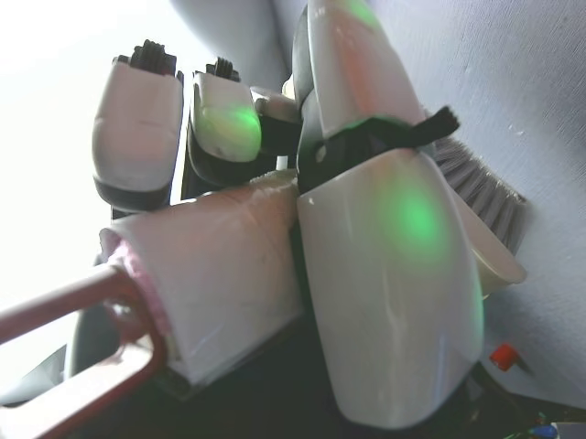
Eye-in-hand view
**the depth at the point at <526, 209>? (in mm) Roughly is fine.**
235

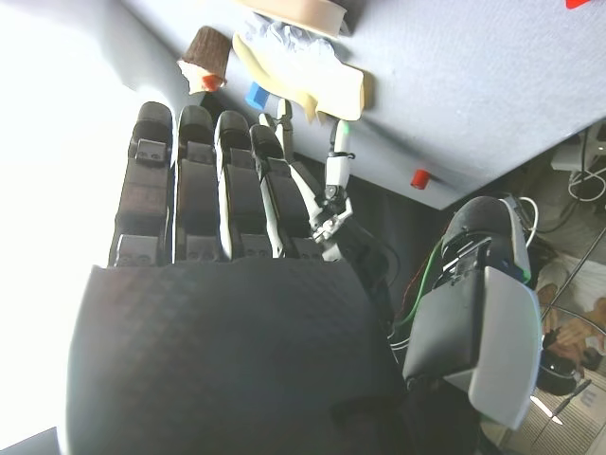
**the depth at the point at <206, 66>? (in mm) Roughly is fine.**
408

